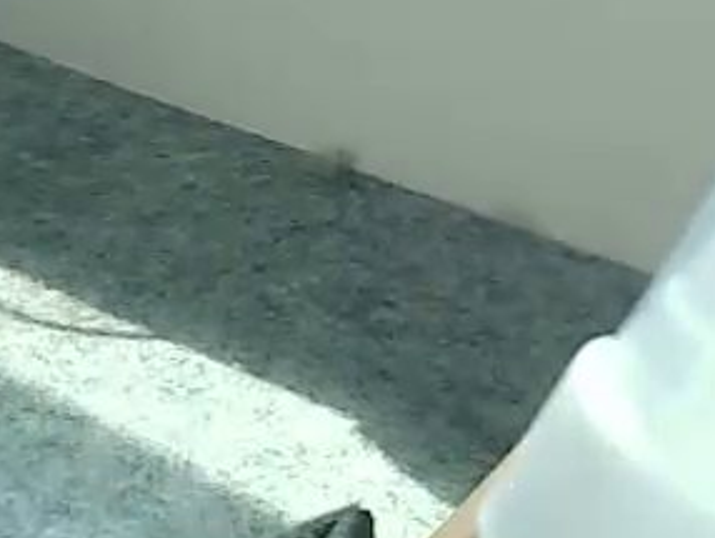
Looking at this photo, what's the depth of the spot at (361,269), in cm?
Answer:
31.6 centimeters.
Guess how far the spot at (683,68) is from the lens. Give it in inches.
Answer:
11.6 inches.
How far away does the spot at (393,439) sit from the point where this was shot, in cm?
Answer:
25.9 centimeters.
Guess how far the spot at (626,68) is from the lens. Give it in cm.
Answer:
30.3 centimeters.
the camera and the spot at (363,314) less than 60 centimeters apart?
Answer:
Yes.
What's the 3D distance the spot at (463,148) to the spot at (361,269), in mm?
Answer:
54 millimeters.
